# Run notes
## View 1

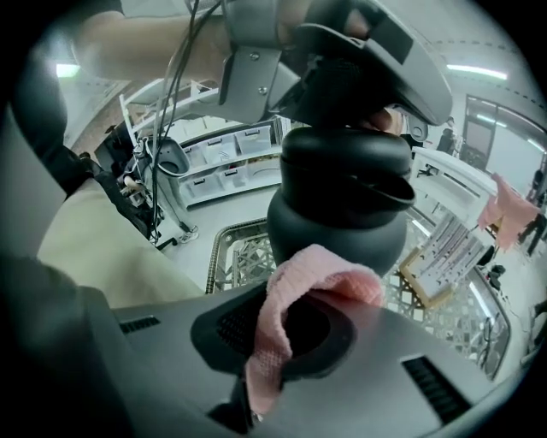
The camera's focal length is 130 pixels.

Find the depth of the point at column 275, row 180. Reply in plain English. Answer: Looks like 1.82 metres.
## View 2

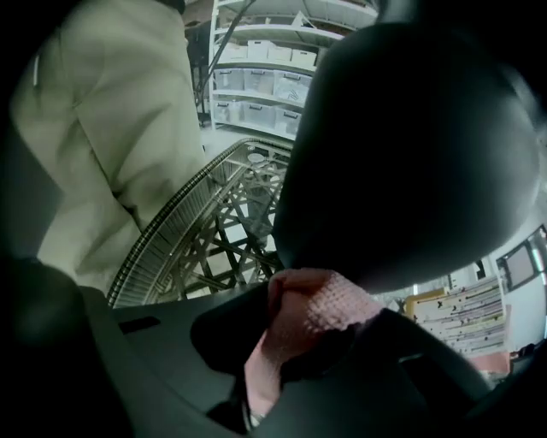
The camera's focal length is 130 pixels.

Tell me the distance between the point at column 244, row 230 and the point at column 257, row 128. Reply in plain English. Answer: Somewhere around 1.82 metres.
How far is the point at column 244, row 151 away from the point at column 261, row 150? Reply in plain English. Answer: The distance is about 0.04 metres.
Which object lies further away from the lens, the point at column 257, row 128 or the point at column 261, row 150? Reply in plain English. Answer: The farther one is the point at column 257, row 128.
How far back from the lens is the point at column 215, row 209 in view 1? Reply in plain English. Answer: That's 1.66 metres.
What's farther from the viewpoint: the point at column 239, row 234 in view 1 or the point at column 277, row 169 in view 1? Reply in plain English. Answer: The point at column 277, row 169 in view 1, I'd say.
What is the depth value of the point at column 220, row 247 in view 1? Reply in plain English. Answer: Somewhere near 0.30 metres.
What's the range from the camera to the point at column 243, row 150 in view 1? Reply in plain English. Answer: The camera is 1.41 metres from the point at column 243, row 150 in view 1.
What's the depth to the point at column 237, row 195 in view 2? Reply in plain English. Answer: The point at column 237, row 195 in view 2 sits about 0.19 metres away.
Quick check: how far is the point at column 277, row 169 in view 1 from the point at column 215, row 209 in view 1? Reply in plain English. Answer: My estimate is 1.17 metres.
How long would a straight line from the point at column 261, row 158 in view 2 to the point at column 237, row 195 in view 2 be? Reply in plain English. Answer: About 0.10 metres.
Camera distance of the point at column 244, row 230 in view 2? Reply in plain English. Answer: Roughly 0.17 metres.
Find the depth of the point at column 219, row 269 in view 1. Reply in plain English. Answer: About 0.26 metres from the camera.
